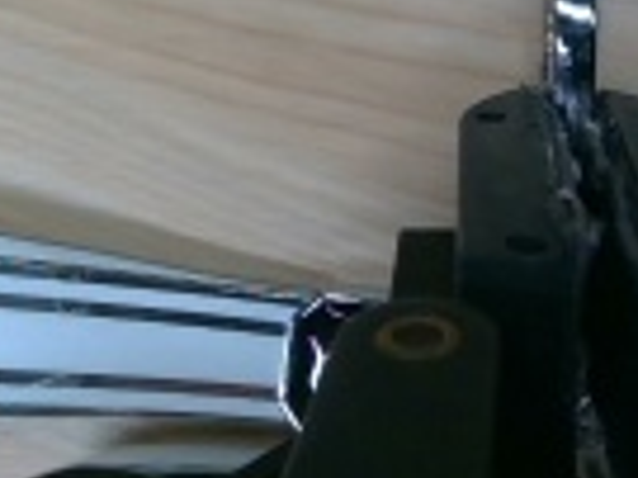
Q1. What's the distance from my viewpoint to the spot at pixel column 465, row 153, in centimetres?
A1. 8.9 cm.

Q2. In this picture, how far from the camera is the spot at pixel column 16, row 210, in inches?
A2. 4.9 in.

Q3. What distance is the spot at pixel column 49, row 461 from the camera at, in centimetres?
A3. 11.5 cm.

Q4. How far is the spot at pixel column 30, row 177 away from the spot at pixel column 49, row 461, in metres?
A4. 0.032 m.

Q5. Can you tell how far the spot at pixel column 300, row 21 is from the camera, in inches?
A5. 4.6 in.

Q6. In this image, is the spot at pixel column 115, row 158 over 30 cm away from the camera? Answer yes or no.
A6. No.

